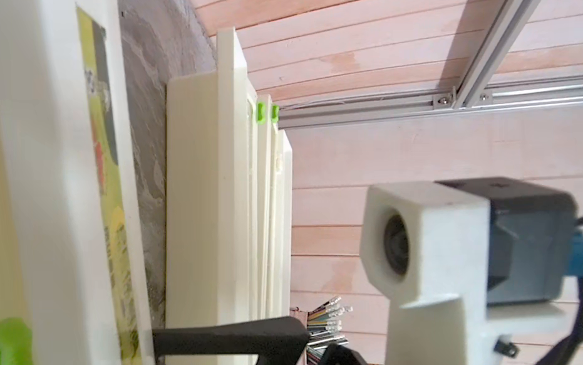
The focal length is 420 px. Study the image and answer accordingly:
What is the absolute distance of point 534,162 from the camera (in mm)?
843

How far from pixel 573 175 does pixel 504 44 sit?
29.7 centimetres

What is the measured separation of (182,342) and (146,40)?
0.277m

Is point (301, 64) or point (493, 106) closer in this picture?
point (301, 64)

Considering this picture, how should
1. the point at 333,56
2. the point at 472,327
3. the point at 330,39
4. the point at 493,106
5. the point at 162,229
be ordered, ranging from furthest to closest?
the point at 493,106 > the point at 333,56 > the point at 330,39 > the point at 162,229 > the point at 472,327

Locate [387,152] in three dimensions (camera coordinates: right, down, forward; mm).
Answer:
(167, -49, 873)

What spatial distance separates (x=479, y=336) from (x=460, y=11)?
62.9cm

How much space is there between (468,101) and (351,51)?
23.3 centimetres

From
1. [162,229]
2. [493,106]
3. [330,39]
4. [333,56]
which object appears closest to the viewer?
[162,229]

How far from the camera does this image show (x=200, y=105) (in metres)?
0.396

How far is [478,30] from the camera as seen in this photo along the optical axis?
70.8 cm

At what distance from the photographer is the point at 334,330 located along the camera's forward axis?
0.689m

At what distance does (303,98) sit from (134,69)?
535 millimetres

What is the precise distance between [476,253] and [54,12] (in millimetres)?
112

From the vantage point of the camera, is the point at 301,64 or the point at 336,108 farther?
the point at 336,108

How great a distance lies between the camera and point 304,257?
2.781 ft

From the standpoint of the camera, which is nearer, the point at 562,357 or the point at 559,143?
the point at 562,357

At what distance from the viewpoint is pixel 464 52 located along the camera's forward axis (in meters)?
0.763

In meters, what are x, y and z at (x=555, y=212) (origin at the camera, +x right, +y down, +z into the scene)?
(0.059, 0.007, 0.118)

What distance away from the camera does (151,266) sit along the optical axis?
36.0cm

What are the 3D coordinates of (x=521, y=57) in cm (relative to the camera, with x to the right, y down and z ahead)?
(33.2, -17.3, 77.5)

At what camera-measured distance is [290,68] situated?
74.7cm

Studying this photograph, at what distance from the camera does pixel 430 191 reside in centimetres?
12.6
